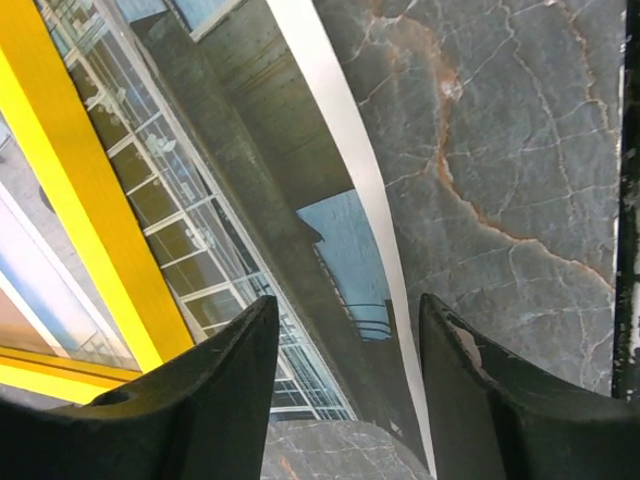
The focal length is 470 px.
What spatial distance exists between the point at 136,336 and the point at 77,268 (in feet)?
0.216

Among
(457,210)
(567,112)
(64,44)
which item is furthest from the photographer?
(64,44)

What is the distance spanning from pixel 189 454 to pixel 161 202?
15.3 centimetres

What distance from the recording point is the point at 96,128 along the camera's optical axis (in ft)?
0.662

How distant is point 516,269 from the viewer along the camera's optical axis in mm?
147

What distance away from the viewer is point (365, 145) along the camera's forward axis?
0.148 m

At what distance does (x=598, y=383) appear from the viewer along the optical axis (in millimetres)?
152

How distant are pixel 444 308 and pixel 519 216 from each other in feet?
0.129

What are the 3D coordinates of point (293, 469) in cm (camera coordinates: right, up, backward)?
(-1.5, -13.3, -27.2)

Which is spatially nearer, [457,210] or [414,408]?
[457,210]

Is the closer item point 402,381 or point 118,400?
point 118,400

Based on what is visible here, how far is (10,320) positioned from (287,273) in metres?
0.258

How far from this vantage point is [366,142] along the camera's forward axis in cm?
14.7

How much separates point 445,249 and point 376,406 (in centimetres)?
9.1

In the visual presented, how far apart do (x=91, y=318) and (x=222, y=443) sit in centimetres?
22.8

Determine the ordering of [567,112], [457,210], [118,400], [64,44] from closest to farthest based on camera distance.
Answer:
[118,400] → [567,112] → [457,210] → [64,44]

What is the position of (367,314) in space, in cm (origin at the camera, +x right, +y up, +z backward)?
(1.8, -2.8, -17.9)

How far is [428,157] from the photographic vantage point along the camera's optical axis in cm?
14.4

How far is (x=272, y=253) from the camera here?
187 mm

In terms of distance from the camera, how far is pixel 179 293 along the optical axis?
0.756 ft

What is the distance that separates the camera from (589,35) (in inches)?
4.30

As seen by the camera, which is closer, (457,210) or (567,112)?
(567,112)

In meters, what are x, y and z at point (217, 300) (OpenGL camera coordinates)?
(-0.047, -0.028, -0.221)
